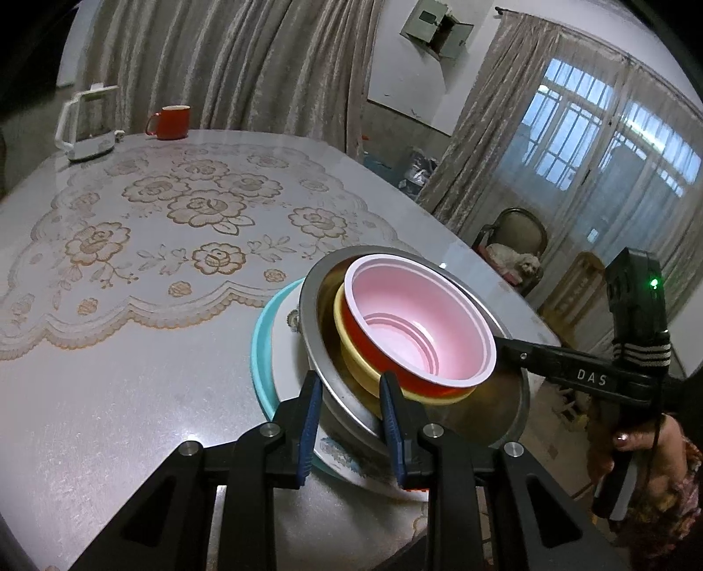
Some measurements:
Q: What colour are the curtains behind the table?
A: Silvery grey
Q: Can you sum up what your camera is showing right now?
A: A stack of nested bowls and plates sits at the edge of a table with a floral pattern, in a room with curtains and a window, while a person's hand holds a black gripper device on the right.
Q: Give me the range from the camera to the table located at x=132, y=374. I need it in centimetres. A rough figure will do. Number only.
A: 14
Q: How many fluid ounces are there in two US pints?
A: Two US pints equal 32 US fluid ounces.
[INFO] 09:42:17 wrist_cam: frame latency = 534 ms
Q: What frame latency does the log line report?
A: The log line reports a frame latency of 534 ms.
